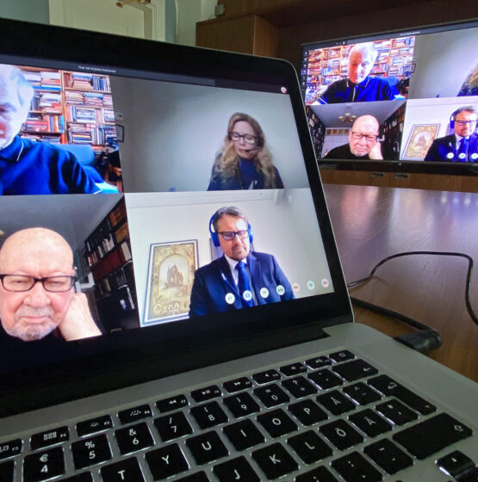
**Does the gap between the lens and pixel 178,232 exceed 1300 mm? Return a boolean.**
false

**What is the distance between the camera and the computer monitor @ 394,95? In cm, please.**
285.5 cm

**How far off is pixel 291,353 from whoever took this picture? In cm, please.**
52.3 cm

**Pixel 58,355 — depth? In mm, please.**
471 mm

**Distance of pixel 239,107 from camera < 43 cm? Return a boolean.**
false

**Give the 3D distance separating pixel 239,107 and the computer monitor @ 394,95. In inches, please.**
98.3 in

